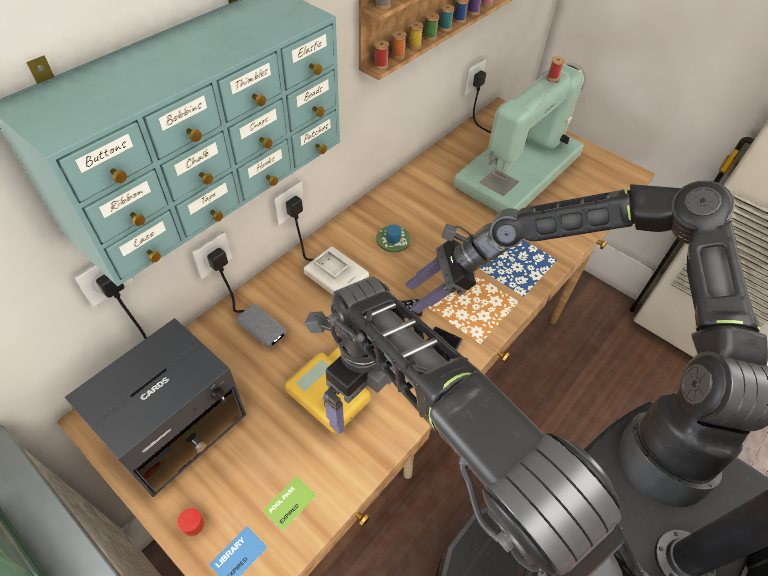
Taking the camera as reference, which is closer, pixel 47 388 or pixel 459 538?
pixel 47 388

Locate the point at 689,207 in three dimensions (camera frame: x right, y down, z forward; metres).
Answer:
(0.516, -0.136, 0.941)

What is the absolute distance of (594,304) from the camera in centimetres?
228.7

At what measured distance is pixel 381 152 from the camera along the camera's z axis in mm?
1490

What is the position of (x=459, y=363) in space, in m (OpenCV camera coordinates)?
(0.076, 0.076, 0.557)

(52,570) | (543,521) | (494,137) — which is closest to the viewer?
(543,521)

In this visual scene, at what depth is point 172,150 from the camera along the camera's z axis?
0.77m

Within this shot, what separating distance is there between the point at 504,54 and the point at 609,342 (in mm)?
1155

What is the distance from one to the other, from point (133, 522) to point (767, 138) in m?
2.02

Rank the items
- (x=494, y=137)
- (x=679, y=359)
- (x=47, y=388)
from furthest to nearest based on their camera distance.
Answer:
(x=679, y=359) → (x=494, y=137) → (x=47, y=388)

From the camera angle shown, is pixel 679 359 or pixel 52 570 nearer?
pixel 52 570

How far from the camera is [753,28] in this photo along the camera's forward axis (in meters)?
1.50

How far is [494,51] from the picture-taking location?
166.7 cm

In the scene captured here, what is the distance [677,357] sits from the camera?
2142mm

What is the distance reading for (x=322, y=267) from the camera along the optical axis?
131.4 cm

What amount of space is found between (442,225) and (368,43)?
19.39 inches

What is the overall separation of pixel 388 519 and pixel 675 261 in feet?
4.25

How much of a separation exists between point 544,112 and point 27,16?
1.11 metres

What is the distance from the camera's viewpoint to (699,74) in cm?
165.3

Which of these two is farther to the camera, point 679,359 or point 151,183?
point 679,359

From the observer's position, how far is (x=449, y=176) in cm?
159.4

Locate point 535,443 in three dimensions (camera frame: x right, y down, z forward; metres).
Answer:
(0.130, 0.134, 0.479)

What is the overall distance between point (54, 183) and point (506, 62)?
57.45 inches
